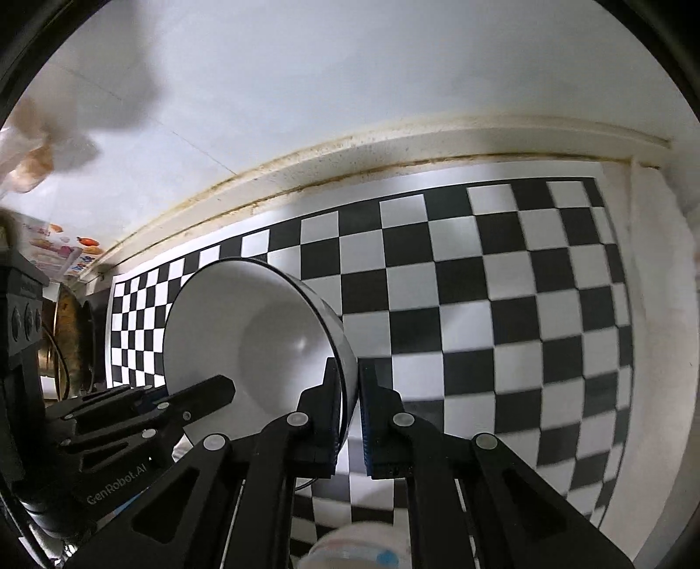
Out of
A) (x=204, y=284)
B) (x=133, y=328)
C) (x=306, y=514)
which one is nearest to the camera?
(x=204, y=284)

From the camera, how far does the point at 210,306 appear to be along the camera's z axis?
14.3 cm

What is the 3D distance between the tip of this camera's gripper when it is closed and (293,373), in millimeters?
49

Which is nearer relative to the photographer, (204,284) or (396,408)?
(396,408)

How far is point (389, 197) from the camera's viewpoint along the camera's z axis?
9.91 inches

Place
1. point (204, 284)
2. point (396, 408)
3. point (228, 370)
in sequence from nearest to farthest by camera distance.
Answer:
1. point (396, 408)
2. point (204, 284)
3. point (228, 370)

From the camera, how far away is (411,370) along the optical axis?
0.220 meters

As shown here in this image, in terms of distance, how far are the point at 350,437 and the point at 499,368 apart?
0.148 meters

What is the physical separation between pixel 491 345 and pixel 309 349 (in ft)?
0.489

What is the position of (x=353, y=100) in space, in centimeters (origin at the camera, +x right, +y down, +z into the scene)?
(0.4, -16.5, 18.3)

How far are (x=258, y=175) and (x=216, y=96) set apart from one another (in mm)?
118

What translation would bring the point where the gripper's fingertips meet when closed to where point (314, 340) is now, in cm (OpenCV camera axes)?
(-2.1, -1.0, 2.9)

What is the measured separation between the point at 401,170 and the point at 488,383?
0.719 feet

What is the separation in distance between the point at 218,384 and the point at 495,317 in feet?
0.706

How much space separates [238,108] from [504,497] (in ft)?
0.929

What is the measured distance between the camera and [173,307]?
0.421ft

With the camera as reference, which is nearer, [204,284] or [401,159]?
[204,284]

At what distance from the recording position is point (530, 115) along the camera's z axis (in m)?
0.165

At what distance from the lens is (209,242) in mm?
340

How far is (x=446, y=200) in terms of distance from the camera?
0.231m

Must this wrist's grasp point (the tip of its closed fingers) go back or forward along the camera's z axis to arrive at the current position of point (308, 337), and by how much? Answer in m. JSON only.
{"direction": "forward", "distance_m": 0.029}

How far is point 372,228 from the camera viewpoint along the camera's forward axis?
254 millimetres

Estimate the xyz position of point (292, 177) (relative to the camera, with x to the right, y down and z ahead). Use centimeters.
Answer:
(-6.2, -13.3, 27.7)

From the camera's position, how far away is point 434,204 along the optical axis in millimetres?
234

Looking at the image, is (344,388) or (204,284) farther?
(204,284)

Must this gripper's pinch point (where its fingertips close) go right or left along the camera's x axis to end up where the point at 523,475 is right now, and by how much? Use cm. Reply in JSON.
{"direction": "right", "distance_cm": 4.4}

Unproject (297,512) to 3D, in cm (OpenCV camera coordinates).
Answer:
(-5.9, 24.9, 23.2)
